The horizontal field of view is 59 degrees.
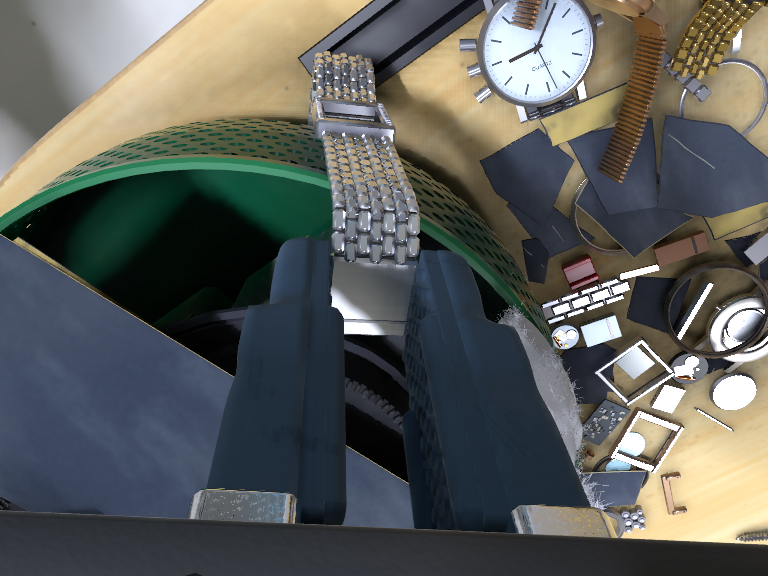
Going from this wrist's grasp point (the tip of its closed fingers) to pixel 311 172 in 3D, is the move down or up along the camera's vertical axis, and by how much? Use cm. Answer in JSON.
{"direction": "up", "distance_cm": 3.6}

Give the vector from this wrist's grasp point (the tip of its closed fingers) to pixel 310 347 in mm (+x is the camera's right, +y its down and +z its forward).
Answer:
(-8, 7, -44)

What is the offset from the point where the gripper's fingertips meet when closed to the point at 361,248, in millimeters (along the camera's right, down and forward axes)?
(-1, -11, -9)

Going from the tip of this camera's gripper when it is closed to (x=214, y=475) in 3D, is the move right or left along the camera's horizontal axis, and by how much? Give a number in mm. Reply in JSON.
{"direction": "left", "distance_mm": 17}

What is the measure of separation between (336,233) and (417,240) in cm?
1.8

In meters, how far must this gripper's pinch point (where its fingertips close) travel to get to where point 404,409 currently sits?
0.063

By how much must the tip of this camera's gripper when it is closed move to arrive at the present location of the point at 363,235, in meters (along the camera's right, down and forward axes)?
(-0.001, -0.014, -0.008)

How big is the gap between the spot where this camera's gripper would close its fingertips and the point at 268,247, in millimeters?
134

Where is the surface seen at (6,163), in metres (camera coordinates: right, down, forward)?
(-0.307, -0.101, 0.556)

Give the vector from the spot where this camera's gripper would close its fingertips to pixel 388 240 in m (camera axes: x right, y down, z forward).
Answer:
(0.004, -0.013, -0.007)

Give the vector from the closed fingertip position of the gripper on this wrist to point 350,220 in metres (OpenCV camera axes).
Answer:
(-0.004, -0.017, -0.008)

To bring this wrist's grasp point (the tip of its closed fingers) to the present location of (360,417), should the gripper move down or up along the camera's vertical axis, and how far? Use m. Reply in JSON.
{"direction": "down", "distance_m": 0.039}

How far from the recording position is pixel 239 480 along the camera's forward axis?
82 mm

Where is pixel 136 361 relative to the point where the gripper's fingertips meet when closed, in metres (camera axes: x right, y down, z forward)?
(-0.065, 0.018, 0.036)

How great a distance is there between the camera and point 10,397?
0.617 ft

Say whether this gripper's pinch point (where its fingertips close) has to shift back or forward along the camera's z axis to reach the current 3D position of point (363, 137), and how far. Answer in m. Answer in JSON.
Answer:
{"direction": "forward", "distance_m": 0.032}

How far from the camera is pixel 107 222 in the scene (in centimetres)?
27.6

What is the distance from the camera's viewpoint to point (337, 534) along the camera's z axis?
0.213 ft
